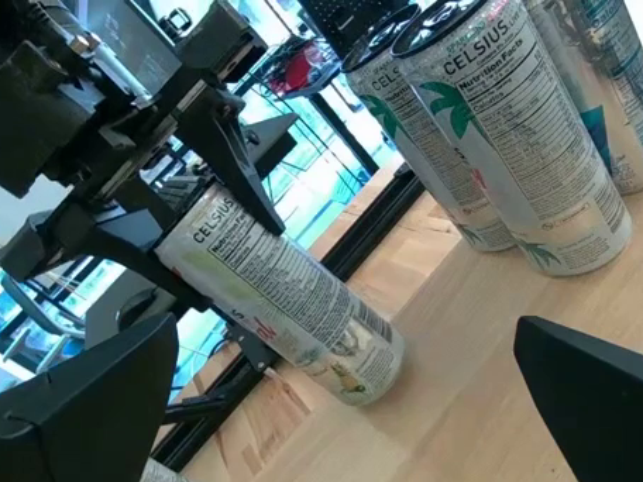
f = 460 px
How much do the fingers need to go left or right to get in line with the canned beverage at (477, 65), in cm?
5.6 cm to the right

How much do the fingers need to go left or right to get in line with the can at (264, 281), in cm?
3.8 cm to the left

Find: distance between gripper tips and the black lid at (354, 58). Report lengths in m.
0.201 m

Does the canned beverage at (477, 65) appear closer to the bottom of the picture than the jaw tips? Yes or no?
no

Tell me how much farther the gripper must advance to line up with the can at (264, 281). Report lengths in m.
0.126 m

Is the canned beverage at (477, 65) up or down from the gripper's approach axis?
up

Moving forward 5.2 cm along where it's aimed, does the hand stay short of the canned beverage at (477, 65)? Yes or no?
yes

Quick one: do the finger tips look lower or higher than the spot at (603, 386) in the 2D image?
higher

